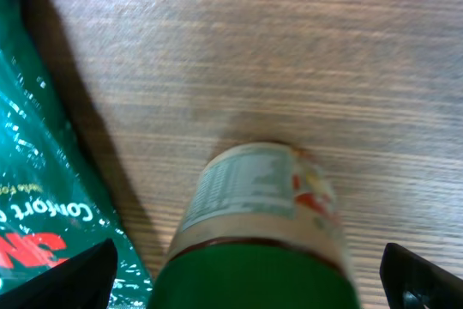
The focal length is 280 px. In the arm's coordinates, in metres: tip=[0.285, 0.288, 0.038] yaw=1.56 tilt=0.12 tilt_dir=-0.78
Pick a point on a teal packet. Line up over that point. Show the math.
Teal packet: at (46, 213)
Spot straight below the gripper: (257, 175)
Gap right in the picture ≈ -0.109 m
Gap up in the picture ≈ -0.021 m
Picture right, in the arm's axes = (cos(yaw), sin(yaw)) = (cos(1.56), sin(1.56)) = (0.011, 1.000)
Picture up, in the arm's axes = (-sin(yaw), cos(yaw)) = (-1.000, 0.011)
Move = gap right × picture right + gap up × picture up = -0.109 × (0.011, 1.000) + (-0.021) × (-1.000, 0.011) = (0.020, -0.109) m
Target = tip + move = (0.285, 0.288) + (0.020, -0.109) = (0.305, 0.179) m
Distance to move = √(0.020² + (-0.109)²) = 0.111 m
Lined up to begin with (within 0.02 m)? 0.111 ≥ 0.02, so no
